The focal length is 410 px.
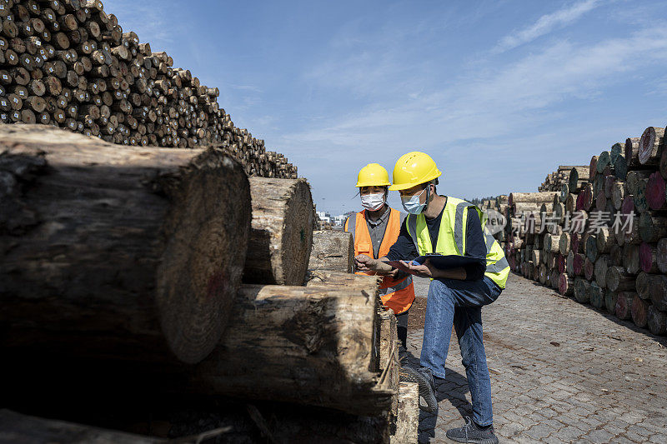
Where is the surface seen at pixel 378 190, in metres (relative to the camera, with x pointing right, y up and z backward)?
(0.52, 0.37, -4.83)

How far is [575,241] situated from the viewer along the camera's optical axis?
31.4 ft

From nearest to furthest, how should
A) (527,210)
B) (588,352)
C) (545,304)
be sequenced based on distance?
(588,352) → (545,304) → (527,210)

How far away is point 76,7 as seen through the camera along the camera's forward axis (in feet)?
16.5

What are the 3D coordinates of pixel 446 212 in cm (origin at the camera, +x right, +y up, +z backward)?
(90, 7, -329)

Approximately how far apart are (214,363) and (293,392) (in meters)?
0.32

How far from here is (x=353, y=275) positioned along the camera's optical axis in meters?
2.70

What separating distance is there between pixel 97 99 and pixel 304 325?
5275mm

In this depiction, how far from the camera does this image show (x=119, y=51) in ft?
18.5

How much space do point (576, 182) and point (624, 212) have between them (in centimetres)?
282

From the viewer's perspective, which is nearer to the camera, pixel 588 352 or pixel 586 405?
pixel 586 405

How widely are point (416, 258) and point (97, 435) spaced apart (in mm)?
2697

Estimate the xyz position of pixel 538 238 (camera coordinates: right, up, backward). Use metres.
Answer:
(6.18, -0.50, -12.53)

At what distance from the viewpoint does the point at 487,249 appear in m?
3.31

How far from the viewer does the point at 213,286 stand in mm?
1528

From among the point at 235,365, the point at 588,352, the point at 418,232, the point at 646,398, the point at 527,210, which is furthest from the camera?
the point at 527,210

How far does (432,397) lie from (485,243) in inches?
47.9

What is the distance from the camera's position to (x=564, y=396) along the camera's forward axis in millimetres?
4207

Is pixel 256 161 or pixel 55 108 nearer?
pixel 55 108

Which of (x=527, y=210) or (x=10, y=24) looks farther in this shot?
(x=527, y=210)

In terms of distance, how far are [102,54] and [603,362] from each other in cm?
759

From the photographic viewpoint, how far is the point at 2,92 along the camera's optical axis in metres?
4.30

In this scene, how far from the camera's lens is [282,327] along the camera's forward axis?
1.62 m
